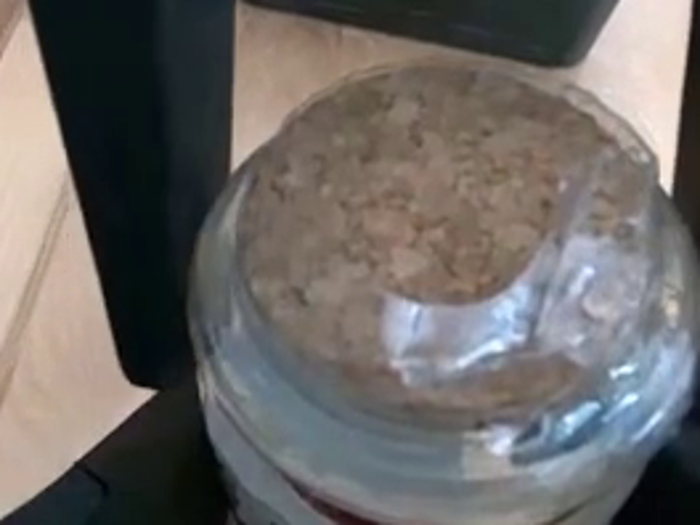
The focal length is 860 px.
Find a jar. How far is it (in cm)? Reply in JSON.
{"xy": [446, 285], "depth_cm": 5.9}
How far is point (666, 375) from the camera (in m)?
0.06
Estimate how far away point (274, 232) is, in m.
0.06
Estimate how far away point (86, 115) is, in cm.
6.3
